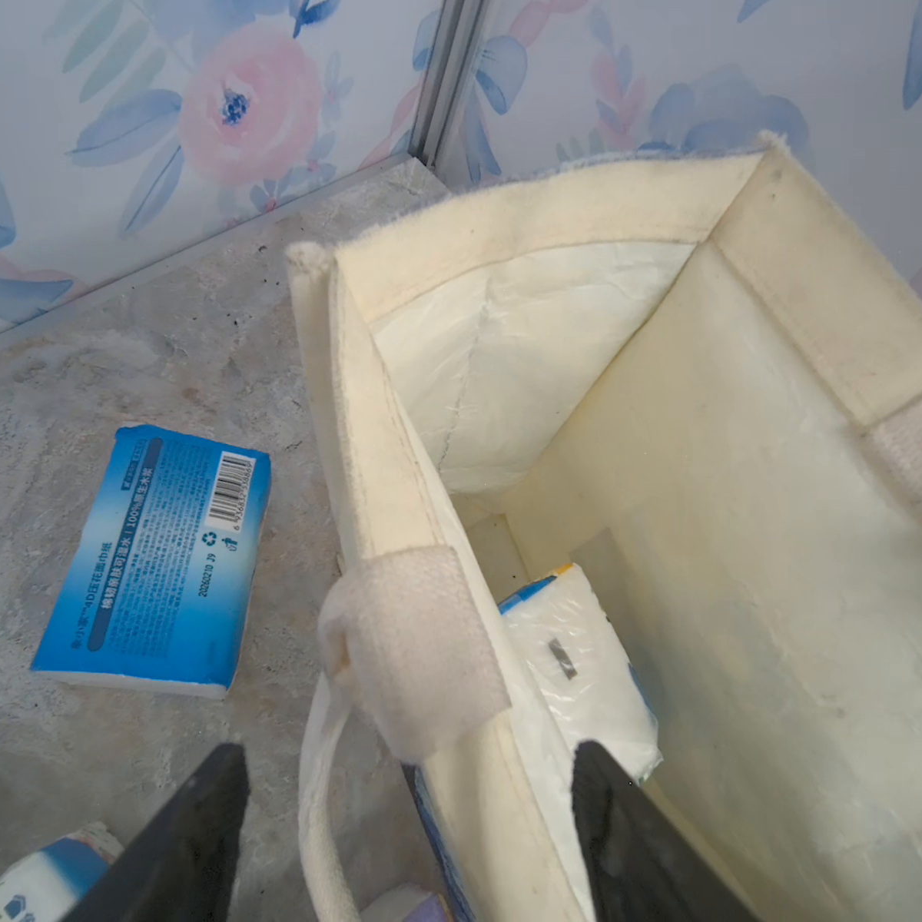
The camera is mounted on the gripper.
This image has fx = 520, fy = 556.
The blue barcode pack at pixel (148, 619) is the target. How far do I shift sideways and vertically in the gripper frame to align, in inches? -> 5.2 inches to the left / 3.7 inches down
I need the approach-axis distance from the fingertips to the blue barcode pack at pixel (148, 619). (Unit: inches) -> Roughly 5.5 inches
